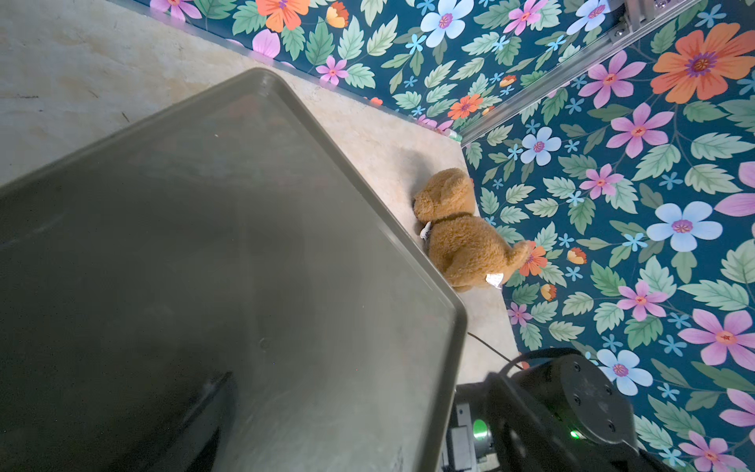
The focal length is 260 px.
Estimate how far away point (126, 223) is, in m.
0.099
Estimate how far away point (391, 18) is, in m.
0.428
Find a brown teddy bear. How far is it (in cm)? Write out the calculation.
Pixel: (470, 253)
Endpoints: (422, 189), (506, 281)
Apparent size = sqrt((506 - 422)**2 + (281 - 189)**2) = 125 px
Physical size ~ 21.8 cm
Distance = focal length * physical size / apparent size = 260 * 21.8 / 125 = 45.3 cm
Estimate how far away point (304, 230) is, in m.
0.141
